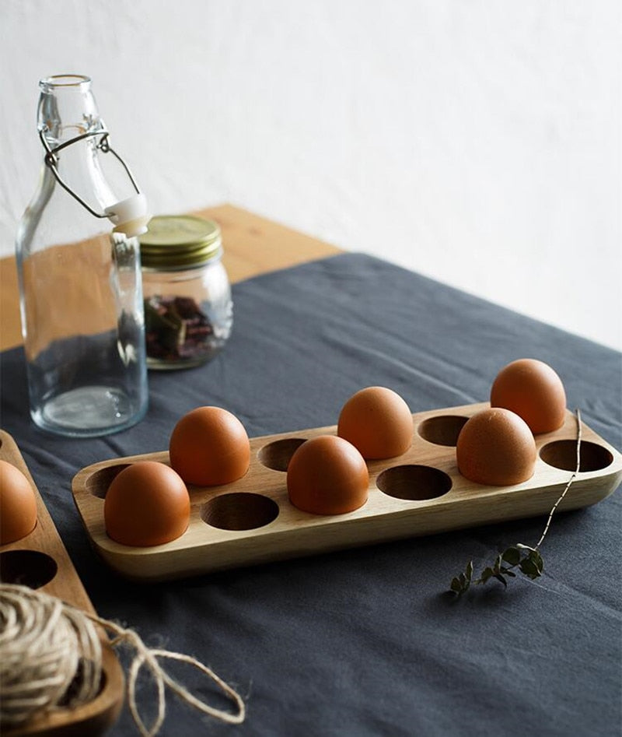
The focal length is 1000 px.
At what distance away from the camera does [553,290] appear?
91.4 inches

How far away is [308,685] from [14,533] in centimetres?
23

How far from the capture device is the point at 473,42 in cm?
213

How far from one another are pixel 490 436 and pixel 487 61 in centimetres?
160

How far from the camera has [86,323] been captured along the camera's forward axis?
0.93 m

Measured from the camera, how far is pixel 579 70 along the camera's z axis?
2.14 metres

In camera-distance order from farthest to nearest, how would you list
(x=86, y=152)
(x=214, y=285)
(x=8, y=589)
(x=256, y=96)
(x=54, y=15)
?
(x=256, y=96), (x=54, y=15), (x=214, y=285), (x=86, y=152), (x=8, y=589)

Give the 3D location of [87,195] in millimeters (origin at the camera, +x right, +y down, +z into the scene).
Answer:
(-193, -149, 860)

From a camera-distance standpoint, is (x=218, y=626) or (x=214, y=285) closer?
(x=218, y=626)

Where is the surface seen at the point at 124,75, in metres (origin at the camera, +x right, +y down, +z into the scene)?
(-0.32, -0.50, 1.69)

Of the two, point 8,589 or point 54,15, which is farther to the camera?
point 54,15

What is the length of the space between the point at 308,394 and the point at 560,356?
0.28 meters

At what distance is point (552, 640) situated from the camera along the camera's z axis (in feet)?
2.05

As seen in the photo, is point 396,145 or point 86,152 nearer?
point 86,152

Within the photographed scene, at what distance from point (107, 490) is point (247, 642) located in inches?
6.4

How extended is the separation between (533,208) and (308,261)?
113 centimetres

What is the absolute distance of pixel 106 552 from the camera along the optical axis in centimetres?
65

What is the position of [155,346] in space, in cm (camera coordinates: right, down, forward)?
(-16, -2, 102)

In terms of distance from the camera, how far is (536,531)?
2.42 feet

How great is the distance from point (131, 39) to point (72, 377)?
91 centimetres

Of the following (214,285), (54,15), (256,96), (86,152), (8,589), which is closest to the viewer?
(8,589)

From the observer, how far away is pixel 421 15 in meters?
2.09

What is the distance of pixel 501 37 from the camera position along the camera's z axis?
2.13 m
